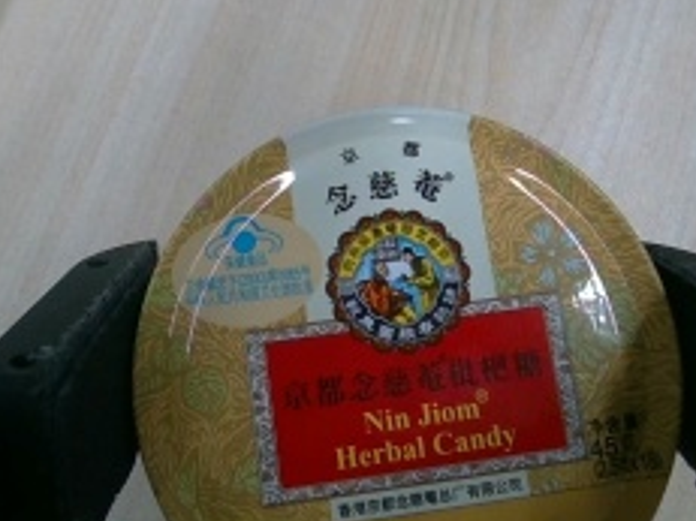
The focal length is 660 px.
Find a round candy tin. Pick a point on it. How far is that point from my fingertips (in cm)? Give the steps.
Where the fingertips would meet: at (393, 284), depth: about 11.4 cm
Round candy tin: at (405, 374), depth: about 7.9 cm
Forward = object depth - fingertip depth = 7.9 - 11.4 = -3.5 cm
Right of the fingertips: about -0.1 cm
Down from the fingertips: about 0.9 cm
Distance = sqrt(forward^2 + right^2 + down^2) = sqrt((-3.5)^2 + (-0.1)^2 + 0.9^2) = 3.6 cm
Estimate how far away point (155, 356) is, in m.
0.079
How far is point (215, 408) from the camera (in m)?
0.078
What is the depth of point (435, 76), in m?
0.137
